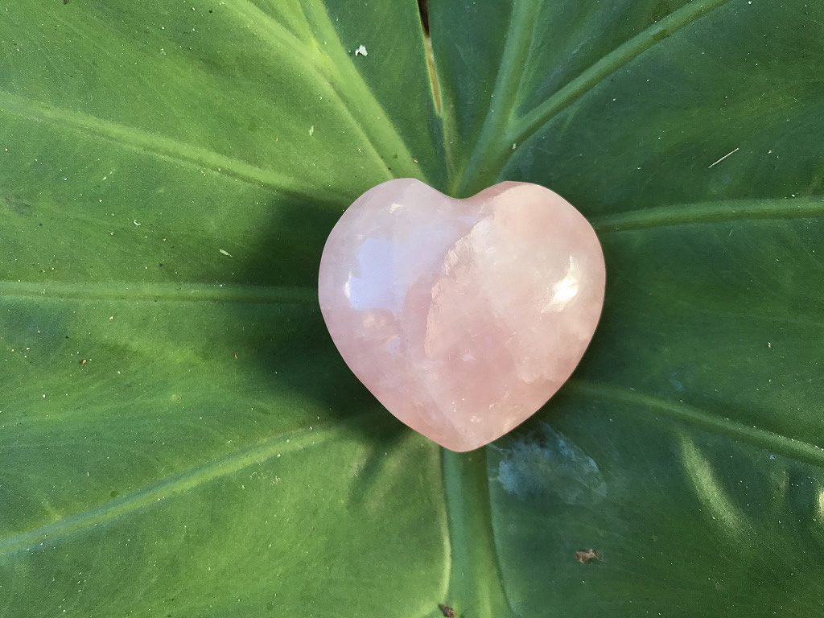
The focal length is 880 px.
> depth from camera for the pink quartz heart
Report lengths in cm. Return JSON.
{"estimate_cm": 20.9}
> For the log: distance between the pink quartz heart at (x=461, y=302) and pixel (x=756, y=175) in cm? Return JSON.
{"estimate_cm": 8.1}
> How far is pixel (x=568, y=235) from where the picture was taken in cm? Return JSON.
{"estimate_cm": 21.4}
> So how far away from us is pixel (x=756, y=175) in this picture in cm? Return JSON.
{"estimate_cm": 21.8}
> What's the z-distance of pixel (x=704, y=344) from the camera in cm? Return JSON.
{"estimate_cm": 22.5}
> How far is pixel (x=287, y=392) from where the picture was taken in cm? Return JSON.
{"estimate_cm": 23.5}
